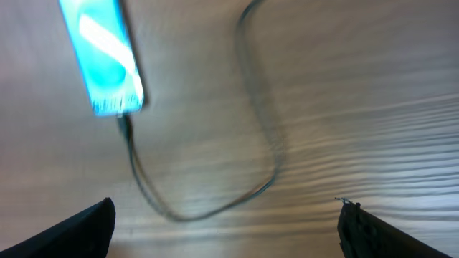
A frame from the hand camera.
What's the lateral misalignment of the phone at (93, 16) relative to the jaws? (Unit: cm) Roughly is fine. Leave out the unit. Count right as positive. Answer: -15
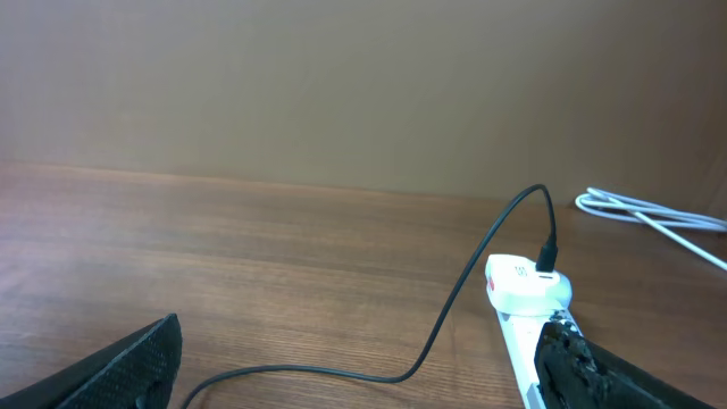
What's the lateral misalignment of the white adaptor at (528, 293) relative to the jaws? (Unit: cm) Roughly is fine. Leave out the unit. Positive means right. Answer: +15
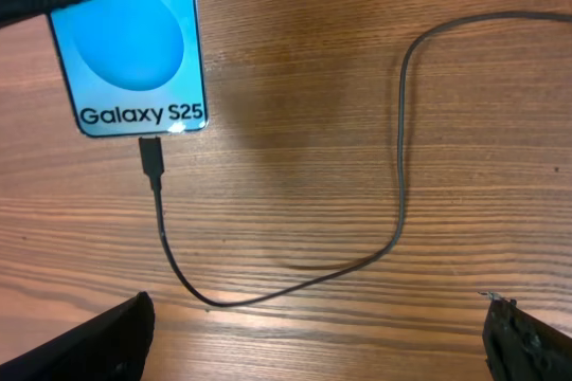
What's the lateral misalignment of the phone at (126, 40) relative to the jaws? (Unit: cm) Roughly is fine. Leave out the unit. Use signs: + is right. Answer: -10
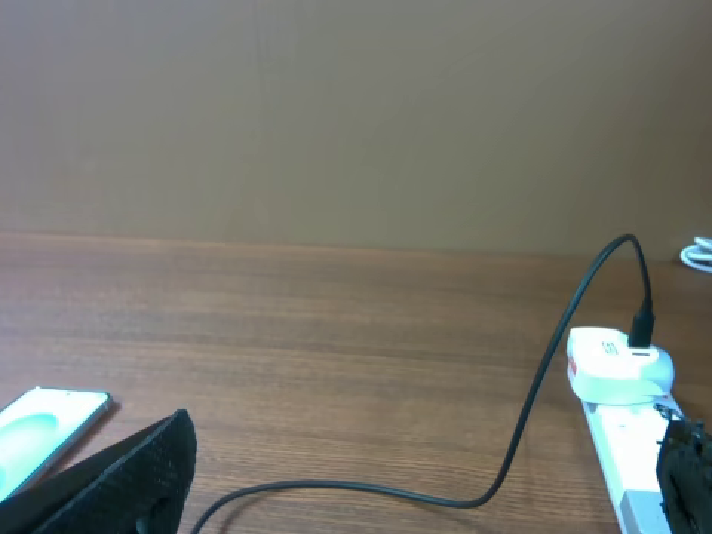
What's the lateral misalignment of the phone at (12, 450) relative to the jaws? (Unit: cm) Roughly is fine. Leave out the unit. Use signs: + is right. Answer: -27
